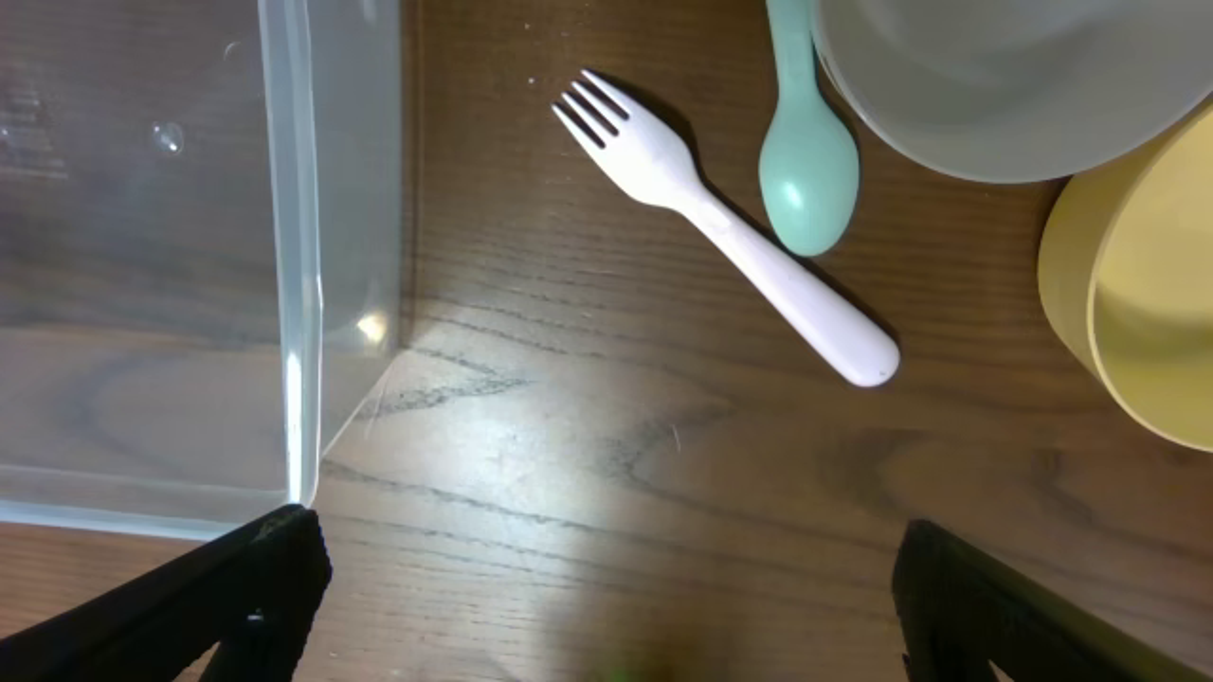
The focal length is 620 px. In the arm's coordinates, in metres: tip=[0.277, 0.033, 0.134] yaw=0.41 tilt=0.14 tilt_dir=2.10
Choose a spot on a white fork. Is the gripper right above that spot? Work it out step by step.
White fork: at (641, 154)
Spot straight below the gripper: (609, 319)
Gap right in the image: about 0.010 m
Gap up in the image: about 0.061 m
Image right, in the arm's axes = (cos(yaw), sin(yaw)) = (cos(0.41), sin(0.41)) = (0.917, 0.399)
Image up, in the arm's axes = (-sin(yaw), cos(yaw)) = (-0.399, 0.917)
Move = gap right * image right + gap up * image up = 0.010 * (0.917, 0.399) + 0.061 * (-0.399, 0.917) = (-0.015, 0.060) m
New position = tip + move = (0.277, 0.033) + (-0.015, 0.060) = (0.262, 0.093) m
Distance to move = sqrt((-0.015)^2 + 0.060^2) = 0.062 m
Lined up (within 0.02 m)? 0.062 >= 0.02, so no
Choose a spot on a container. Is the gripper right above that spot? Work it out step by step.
Container: at (203, 152)
Spot straight below the gripper: (609, 319)
Gap right in the image: about -0.148 m
Gap up in the image: about 0.062 m
Image right, in the arm's axes = (cos(yaw), sin(yaw)) = (cos(0.41), sin(0.41)) = (0.917, 0.399)
Image up, in the arm's axes = (-sin(yaw), cos(yaw)) = (-0.399, 0.917)
Move = gap right * image right + gap up * image up = -0.148 * (0.917, 0.399) + 0.062 * (-0.399, 0.917) = (-0.160, -0.002) m
New position = tip + move = (0.277, 0.033) + (-0.160, -0.002) = (0.117, 0.031) m
Distance to move = sqrt((-0.160)^2 + (-0.002)^2) = 0.160 m
Lined up (within 0.02 m)? 0.160 >= 0.02, so no
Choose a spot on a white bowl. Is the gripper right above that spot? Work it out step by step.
White bowl: at (1020, 116)
Spot straight below the gripper: (609, 319)
Gap right in the image: about 0.129 m
Gap up in the image: about 0.073 m
Image right, in the arm's axes = (cos(yaw), sin(yaw)) = (cos(0.41), sin(0.41)) = (0.917, 0.399)
Image up, in the arm's axes = (-sin(yaw), cos(yaw)) = (-0.399, 0.917)
Move = gap right * image right + gap up * image up = 0.129 * (0.917, 0.399) + 0.073 * (-0.399, 0.917) = (0.089, 0.118) m
New position = tip + move = (0.277, 0.033) + (0.089, 0.118) = (0.366, 0.151) m
Distance to move = sqrt(0.089^2 + 0.118^2) = 0.148 m
Lined up (within 0.02 m)? 0.148 >= 0.02, so no
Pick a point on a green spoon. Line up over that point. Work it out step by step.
Green spoon: at (810, 158)
Spot straight below the gripper: (609, 319)
Gap right in the image: about 0.068 m
Gap up in the image: about 0.060 m
Image right, in the arm's axes = (cos(yaw), sin(yaw)) = (cos(0.41), sin(0.41)) = (0.917, 0.399)
Image up, in the arm's axes = (-sin(yaw), cos(yaw)) = (-0.399, 0.917)
Move = gap right * image right + gap up * image up = 0.068 * (0.917, 0.399) + 0.060 * (-0.399, 0.917) = (0.038, 0.082) m
New position = tip + move = (0.277, 0.033) + (0.038, 0.082) = (0.315, 0.115) m
Distance to move = sqrt(0.038^2 + 0.082^2) = 0.090 m
Already lined up (within 0.02 m)? 0.090 >= 0.02, so no
